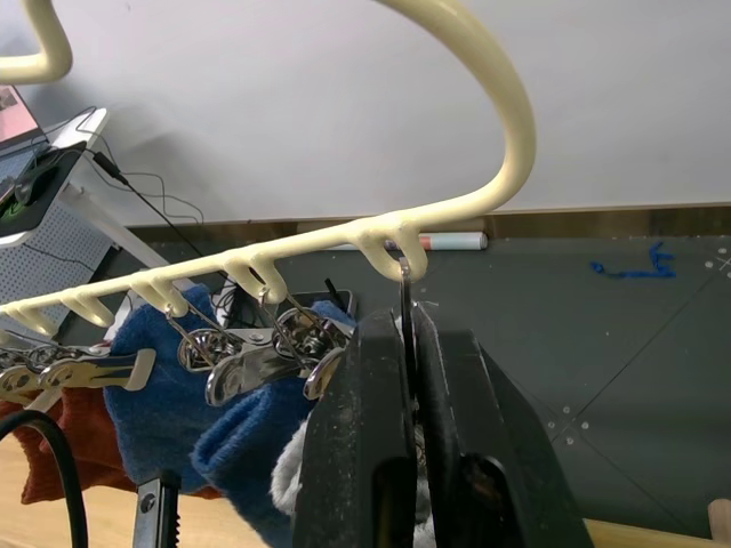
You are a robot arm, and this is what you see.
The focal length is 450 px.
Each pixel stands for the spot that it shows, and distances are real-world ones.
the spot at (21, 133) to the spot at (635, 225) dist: 57.6 inches
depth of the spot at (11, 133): 41.1 inches
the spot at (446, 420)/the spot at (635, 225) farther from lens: the spot at (635, 225)
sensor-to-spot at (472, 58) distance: 3.0 inches
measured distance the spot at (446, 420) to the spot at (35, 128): 50.7 inches
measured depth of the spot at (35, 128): 40.3 inches
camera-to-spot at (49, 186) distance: 36.4 inches
